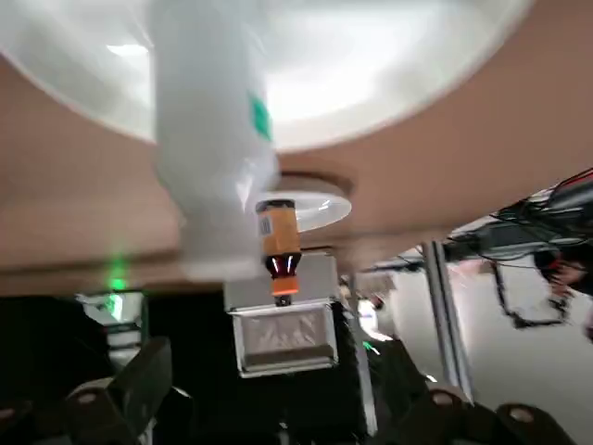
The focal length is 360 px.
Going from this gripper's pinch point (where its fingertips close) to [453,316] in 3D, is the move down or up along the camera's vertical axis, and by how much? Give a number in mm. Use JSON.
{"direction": "down", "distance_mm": 151}

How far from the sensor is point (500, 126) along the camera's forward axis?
275mm

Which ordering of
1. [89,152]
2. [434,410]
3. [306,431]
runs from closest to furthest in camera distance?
[434,410] → [89,152] → [306,431]

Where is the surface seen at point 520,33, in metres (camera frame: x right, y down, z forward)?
(0.107, -0.093, 0.171)

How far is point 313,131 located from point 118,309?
50.79 inches

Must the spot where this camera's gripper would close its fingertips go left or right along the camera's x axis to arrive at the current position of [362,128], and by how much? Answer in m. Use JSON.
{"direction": "right", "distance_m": 0.045}

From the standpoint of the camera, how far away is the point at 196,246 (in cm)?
12.6

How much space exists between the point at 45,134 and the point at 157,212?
191 mm

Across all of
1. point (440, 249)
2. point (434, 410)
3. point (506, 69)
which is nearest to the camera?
point (434, 410)

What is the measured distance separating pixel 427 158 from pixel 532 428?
0.28 meters

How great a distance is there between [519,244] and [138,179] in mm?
777

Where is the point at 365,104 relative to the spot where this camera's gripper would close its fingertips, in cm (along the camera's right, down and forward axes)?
(4.5, -11.7, 3.8)

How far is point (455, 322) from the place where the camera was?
31.89 inches

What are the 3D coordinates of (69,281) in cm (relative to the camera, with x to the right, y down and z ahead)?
(-57.2, 13.4, 89.1)

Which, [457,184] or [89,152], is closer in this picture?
[89,152]

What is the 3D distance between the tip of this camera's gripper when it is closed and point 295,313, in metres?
0.80

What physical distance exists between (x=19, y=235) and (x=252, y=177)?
1.419 feet

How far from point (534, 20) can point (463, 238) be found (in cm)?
81.4

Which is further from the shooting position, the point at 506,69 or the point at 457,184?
the point at 457,184

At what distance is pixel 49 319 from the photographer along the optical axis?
3.835 feet

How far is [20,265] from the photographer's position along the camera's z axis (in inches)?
23.94

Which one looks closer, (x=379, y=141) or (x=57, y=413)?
(x=57, y=413)

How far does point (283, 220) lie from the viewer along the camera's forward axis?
0.38 meters

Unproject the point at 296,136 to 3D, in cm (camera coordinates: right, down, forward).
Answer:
(-0.1, -5.4, 21.5)

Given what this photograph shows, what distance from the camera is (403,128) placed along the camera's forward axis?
260 mm

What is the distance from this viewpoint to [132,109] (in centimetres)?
17.2

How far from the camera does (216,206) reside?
122mm
